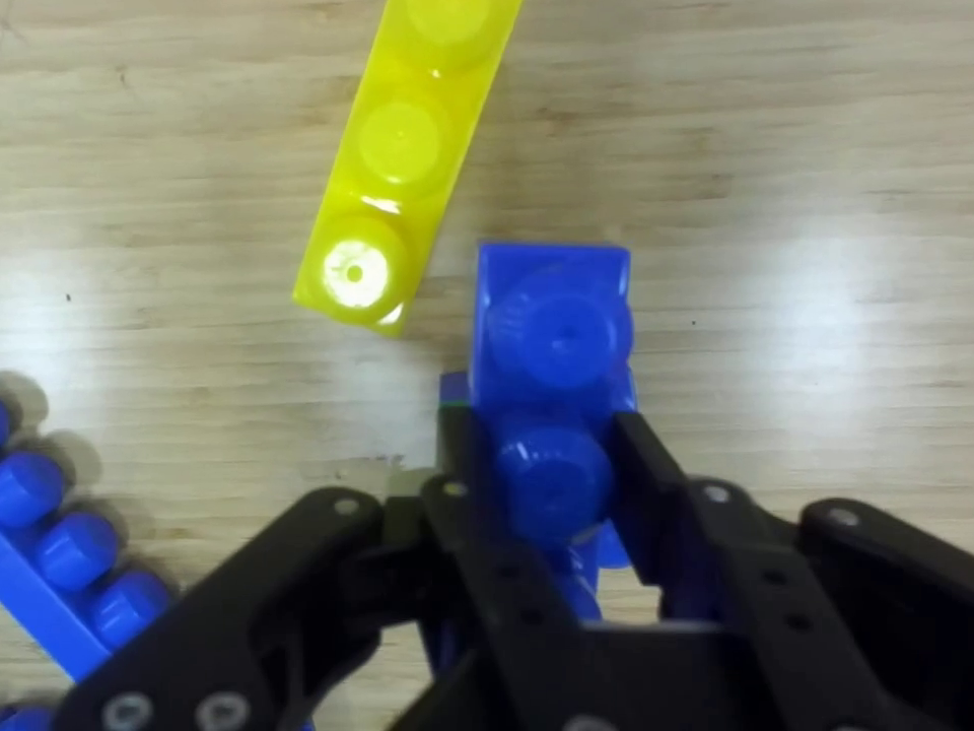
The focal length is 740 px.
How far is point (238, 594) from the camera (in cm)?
9.7
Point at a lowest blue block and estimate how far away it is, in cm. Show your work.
Position in the image: (553, 318)
Edges: (552, 246), (552, 549)
Apparent size = 549 - 246 = 303 px
Physical size ~ 6.3 cm
Depth = focal length * physical size / apparent size = 740 * 6.3 / 303 = 15.4 cm
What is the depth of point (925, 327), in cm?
26.8
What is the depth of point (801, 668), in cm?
7.8
